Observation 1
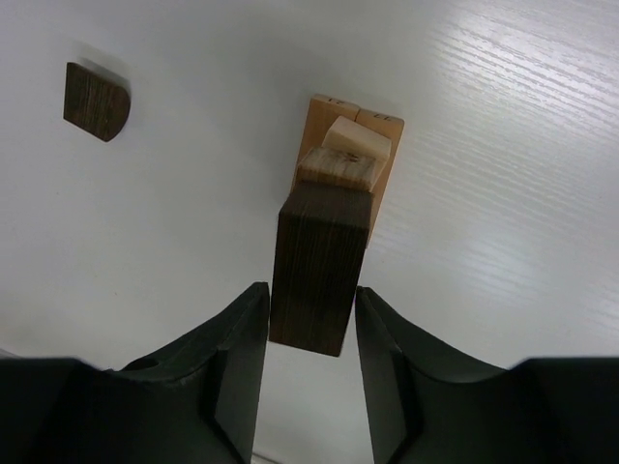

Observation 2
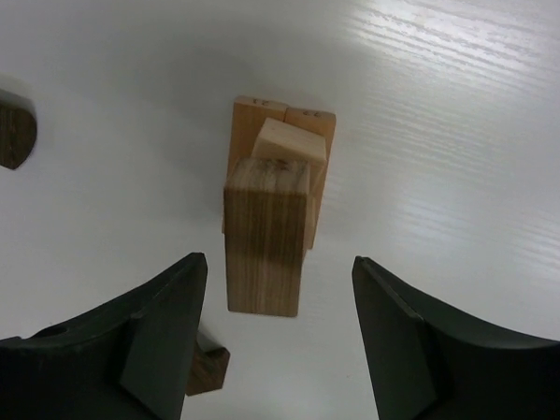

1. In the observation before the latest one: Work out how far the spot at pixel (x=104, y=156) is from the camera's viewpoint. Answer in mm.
Around 247 mm.
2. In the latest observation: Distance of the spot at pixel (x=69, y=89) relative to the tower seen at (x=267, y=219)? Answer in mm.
Around 135 mm.
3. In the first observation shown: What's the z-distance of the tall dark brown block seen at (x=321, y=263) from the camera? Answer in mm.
Looks like 128 mm.
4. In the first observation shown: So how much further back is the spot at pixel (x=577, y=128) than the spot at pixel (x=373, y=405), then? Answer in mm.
80 mm.
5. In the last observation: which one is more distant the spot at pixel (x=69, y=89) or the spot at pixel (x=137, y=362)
The spot at pixel (x=69, y=89).
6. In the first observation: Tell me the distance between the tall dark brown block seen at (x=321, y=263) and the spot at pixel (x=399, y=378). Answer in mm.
Approximately 62 mm.
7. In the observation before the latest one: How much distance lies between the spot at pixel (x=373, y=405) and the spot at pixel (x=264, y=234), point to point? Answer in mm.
It comes to 164 mm.
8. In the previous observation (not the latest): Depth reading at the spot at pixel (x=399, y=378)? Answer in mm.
70 mm.
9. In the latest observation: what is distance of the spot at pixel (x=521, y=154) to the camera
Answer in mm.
181 mm from the camera.
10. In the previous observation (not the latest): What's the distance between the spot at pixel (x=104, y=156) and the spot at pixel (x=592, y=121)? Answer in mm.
Approximately 278 mm.
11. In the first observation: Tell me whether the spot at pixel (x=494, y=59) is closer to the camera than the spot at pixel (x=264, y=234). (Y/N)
Y
